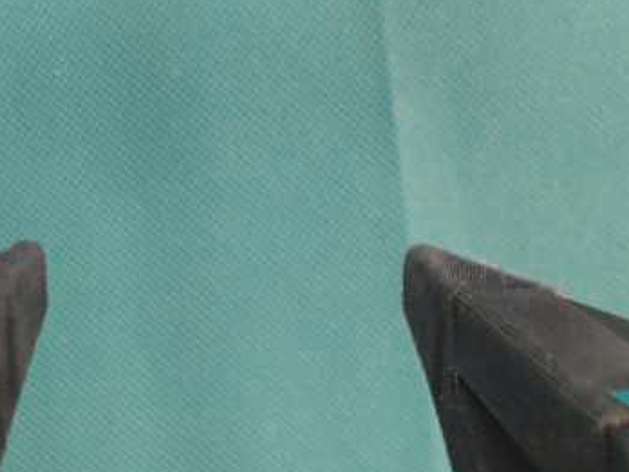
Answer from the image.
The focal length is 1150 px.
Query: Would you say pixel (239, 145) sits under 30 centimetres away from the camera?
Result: yes
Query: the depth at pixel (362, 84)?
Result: Its depth is about 24 centimetres.
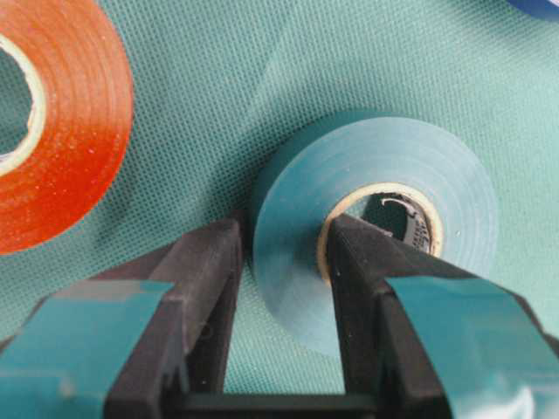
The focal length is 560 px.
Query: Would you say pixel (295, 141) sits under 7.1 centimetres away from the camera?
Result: no
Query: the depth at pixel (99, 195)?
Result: Its depth is about 14 centimetres.
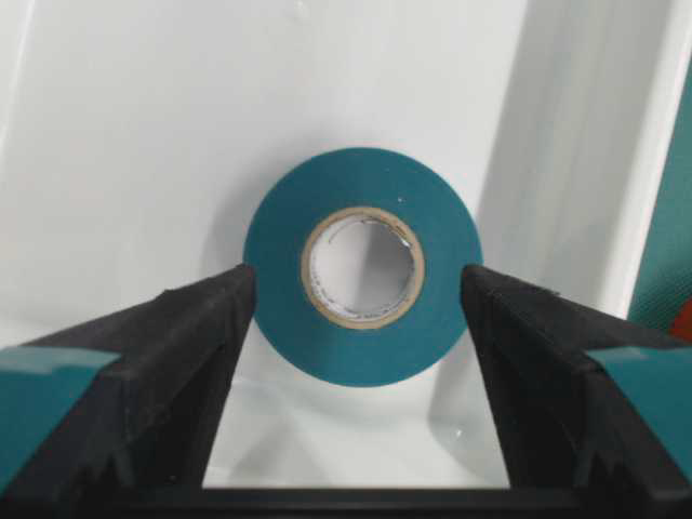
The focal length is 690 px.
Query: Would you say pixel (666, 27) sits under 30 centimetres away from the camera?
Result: yes
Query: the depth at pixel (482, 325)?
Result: Its depth is about 14 centimetres.
